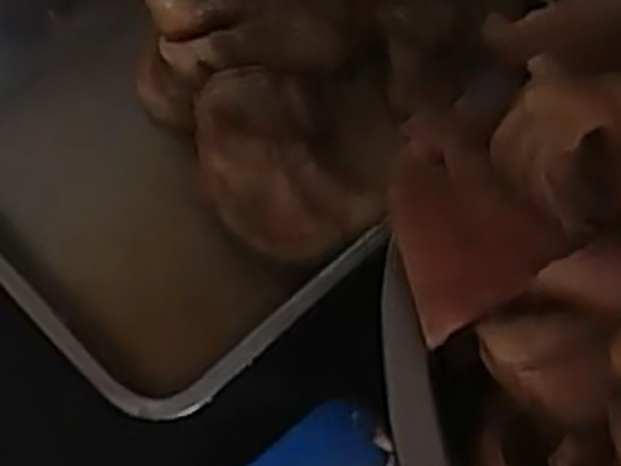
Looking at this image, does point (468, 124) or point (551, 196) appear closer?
point (551, 196)

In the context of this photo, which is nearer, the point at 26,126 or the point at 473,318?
the point at 473,318

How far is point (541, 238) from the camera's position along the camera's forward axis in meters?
0.544

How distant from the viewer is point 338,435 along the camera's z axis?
26.03 inches

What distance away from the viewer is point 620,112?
50.8cm

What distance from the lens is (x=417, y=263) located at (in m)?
0.558

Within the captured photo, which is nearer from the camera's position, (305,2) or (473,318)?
(473,318)

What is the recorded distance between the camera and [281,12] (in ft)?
2.479

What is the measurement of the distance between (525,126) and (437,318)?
0.361ft

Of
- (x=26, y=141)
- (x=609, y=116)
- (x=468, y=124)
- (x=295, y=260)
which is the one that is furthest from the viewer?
(x=26, y=141)

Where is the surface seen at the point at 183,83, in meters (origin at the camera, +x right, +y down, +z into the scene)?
(-0.092, -0.108, 0.760)

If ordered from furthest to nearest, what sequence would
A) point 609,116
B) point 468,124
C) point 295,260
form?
point 295,260, point 468,124, point 609,116

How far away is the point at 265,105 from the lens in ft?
2.339

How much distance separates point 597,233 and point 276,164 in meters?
0.244

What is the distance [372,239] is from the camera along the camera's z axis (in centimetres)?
67.7

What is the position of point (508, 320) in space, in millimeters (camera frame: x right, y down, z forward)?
(102, 45, 547)

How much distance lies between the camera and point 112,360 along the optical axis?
0.654 metres

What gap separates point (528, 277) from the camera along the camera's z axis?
546 mm

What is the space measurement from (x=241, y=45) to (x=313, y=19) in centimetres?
5.6

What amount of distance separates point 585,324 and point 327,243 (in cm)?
20.3

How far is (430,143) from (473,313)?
104 mm

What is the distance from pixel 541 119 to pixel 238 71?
25.5 centimetres

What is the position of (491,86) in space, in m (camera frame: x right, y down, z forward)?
(0.106, -0.086, 0.614)
